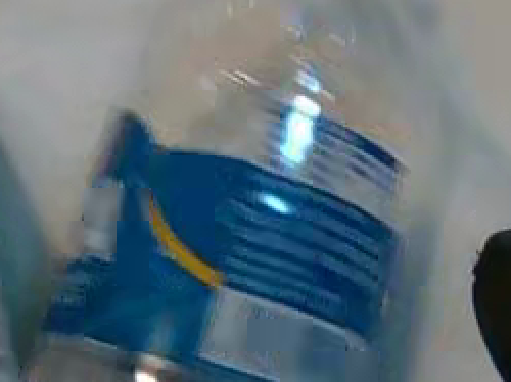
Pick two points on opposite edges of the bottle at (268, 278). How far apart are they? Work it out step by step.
Physical size ≈ 6.4 cm
Edges: (78, 233), (388, 307)
Size in the image = √((388 − 78)² + (307 − 233)²) = 319 px
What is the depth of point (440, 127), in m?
0.181
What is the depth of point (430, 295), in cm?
16.3
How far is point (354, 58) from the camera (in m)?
0.181
